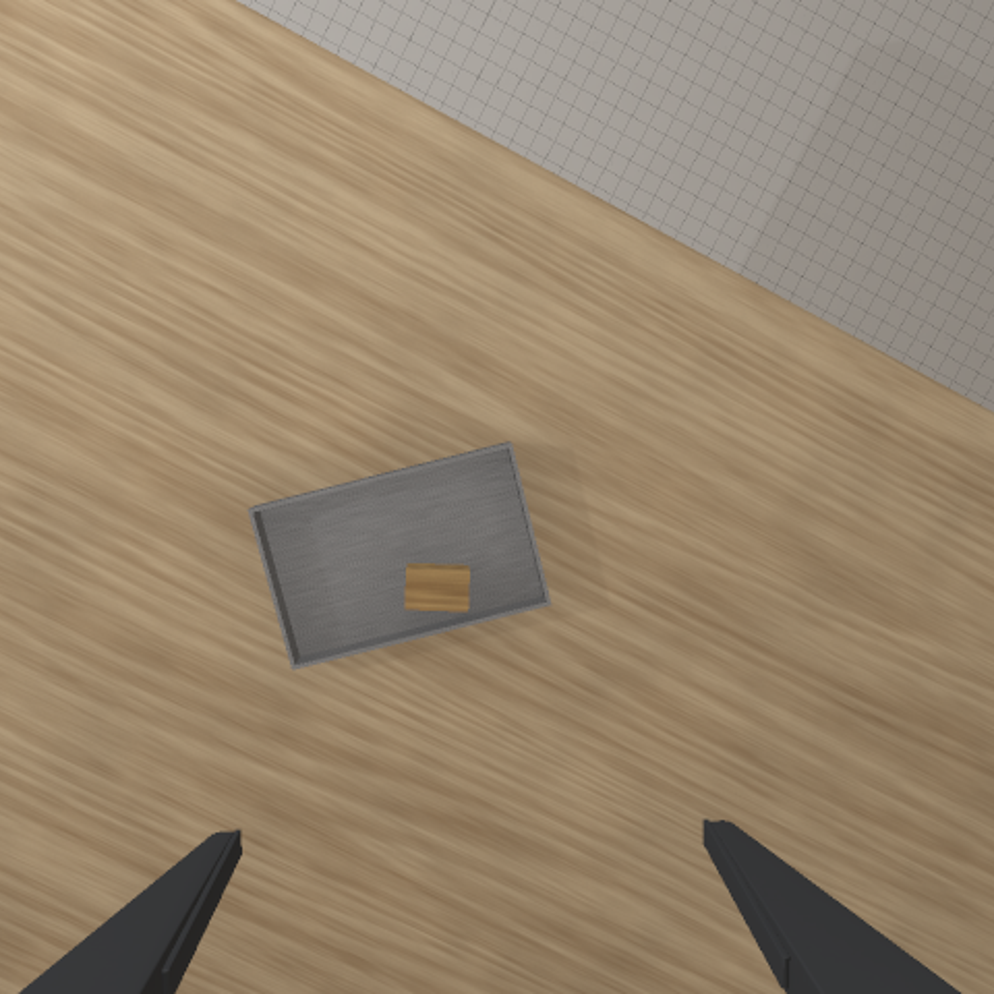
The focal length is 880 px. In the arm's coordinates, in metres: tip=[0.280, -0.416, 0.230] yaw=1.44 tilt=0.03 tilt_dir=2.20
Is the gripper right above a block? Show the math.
Block: pixel (437, 587)
Going straight down, the gripper lands at: (452, 549)
Gap right in the image ~ -0.008 m
Gap up in the image ~ -0.015 m
Image right, in the arm's axes = (cos(yaw), sin(yaw)) = (cos(1.44), sin(1.44)) = (0.130, 0.991)
Image up, in the arm's axes = (-sin(yaw), cos(yaw)) = (-0.991, 0.130)
Move = gap right * image right + gap up * image up = -0.008 * (0.130, 0.991) + (-0.015) * (-0.991, 0.130) = (0.014, -0.010) m
New position = tip + move = (0.280, -0.416) + (0.014, -0.010) = (0.294, -0.426) m
Distance to move = sqrt(0.014**2 + (-0.010)**2) = 0.017 m
Lined up (within 0.02 m)? 0.017 < 0.02, so yes
